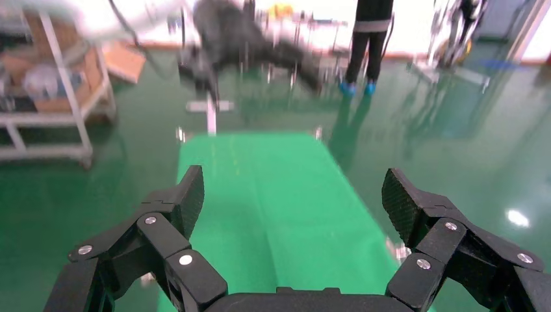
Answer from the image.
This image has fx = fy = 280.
the camera and the spot at <279, 264> more than 35 cm apart?
Options: Yes | No
Answer: Yes
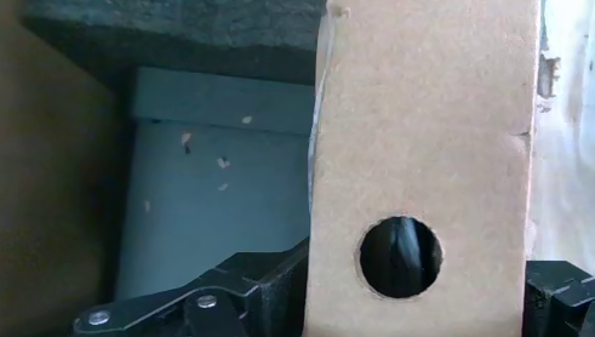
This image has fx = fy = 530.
the camera and the spot at <15, 3> more than 20 cm apart?
Options: No | Yes
Answer: Yes
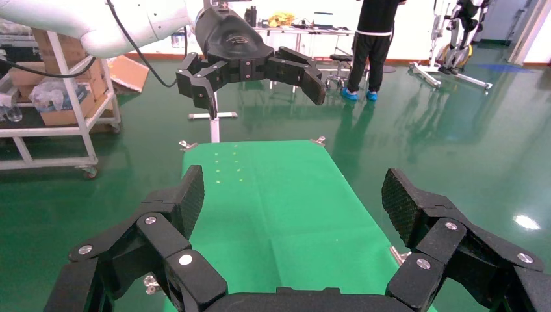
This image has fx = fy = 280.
the camera and the spot at <209, 207> more than 210 cm apart?
Options: Yes | No
Answer: No
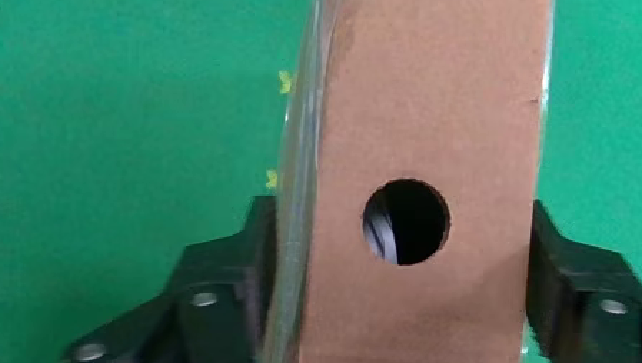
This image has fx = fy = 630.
the camera and the spot at <166, 249> more than 18 cm apart?
Options: No | Yes
Answer: Yes
